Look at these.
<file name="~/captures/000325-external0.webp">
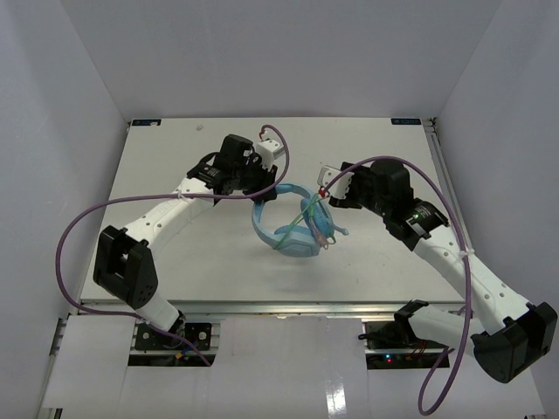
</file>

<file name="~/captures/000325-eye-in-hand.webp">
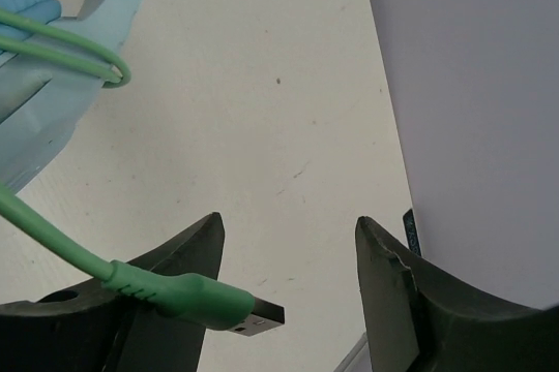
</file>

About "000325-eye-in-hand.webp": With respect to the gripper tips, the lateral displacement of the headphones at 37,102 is 7.4 cm left.
